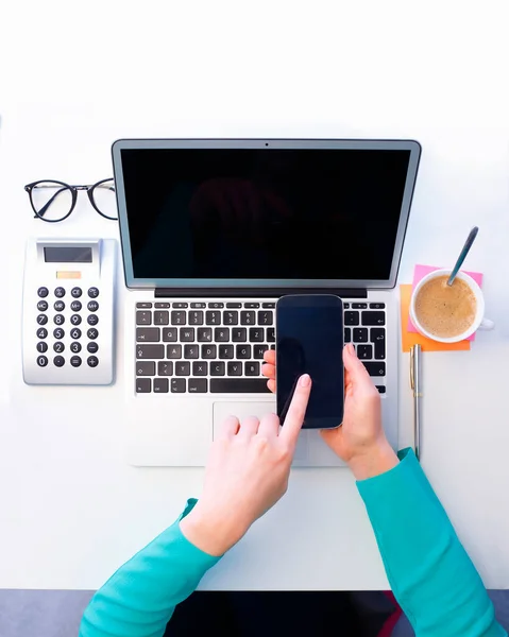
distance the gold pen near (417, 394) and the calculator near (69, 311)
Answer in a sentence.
The real-world distance between the gold pen near (417, 394) and the calculator near (69, 311) is approximately 15.8 inches.

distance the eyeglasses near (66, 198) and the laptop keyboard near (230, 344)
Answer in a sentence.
The real-world distance between the eyeglasses near (66, 198) and the laptop keyboard near (230, 344) is approximately 10.2 inches.

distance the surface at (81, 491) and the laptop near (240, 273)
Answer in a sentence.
The real-world distance between the surface at (81, 491) and the laptop near (240, 273) is approximately 12.1 inches.

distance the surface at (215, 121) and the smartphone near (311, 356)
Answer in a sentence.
The real-world distance between the surface at (215, 121) and the smartphone near (311, 356) is approximately 11.7 inches.

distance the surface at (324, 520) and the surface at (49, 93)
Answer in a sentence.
The real-world distance between the surface at (324, 520) and the surface at (49, 93) is approximately 23.0 inches.

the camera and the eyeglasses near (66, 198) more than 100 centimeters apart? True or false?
False.

